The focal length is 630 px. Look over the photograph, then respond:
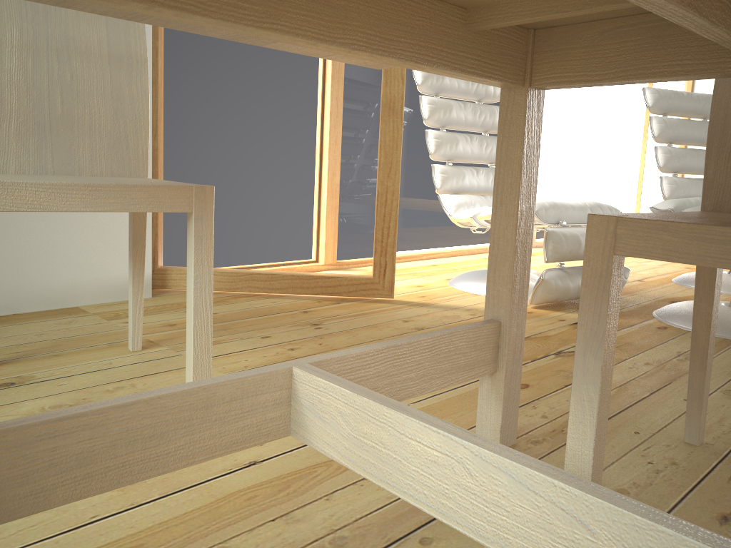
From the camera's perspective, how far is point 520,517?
1.82 ft

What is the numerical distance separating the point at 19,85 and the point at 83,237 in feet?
2.56

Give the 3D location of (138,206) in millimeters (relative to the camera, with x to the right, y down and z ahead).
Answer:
(-404, -86, 1128)

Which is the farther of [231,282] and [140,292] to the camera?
[231,282]

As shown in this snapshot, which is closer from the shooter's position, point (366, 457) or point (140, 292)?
point (366, 457)

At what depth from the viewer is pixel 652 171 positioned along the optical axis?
5791 mm

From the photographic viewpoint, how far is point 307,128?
226 centimetres

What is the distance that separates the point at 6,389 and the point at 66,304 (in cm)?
77

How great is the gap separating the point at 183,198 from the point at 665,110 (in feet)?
9.48

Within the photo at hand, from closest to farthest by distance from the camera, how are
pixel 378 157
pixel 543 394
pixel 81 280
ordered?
1. pixel 543 394
2. pixel 81 280
3. pixel 378 157

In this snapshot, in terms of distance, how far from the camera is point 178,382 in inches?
54.8

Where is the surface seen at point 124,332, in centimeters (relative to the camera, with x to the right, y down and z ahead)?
(-67, 22, 176)

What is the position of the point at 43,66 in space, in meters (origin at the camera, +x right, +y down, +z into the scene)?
(-0.69, -0.40, 1.36)

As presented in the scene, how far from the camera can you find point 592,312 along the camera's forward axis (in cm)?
84

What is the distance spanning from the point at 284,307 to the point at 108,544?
1393 millimetres

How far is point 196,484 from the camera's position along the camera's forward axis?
37.5 inches

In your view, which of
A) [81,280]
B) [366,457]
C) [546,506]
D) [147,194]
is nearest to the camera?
[546,506]

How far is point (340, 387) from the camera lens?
0.73 meters

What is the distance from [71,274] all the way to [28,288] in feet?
0.44

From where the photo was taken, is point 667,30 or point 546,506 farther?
point 667,30

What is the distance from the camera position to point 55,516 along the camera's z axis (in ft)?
2.80

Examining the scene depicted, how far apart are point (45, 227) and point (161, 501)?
1.33 metres

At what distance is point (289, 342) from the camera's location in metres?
1.75
